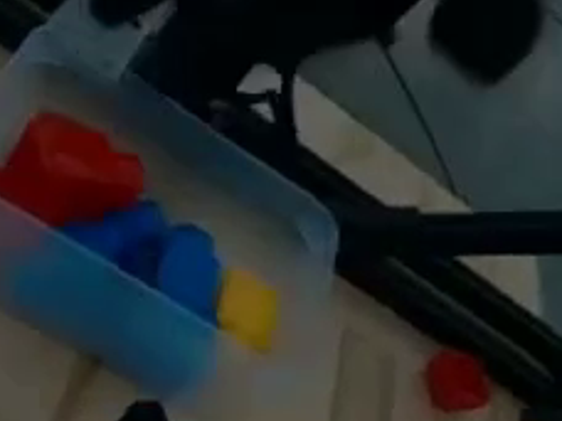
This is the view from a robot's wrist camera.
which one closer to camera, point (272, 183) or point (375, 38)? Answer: Point (375, 38).
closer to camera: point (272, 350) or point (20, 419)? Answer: Point (20, 419).
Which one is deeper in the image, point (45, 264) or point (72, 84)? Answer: Point (72, 84).
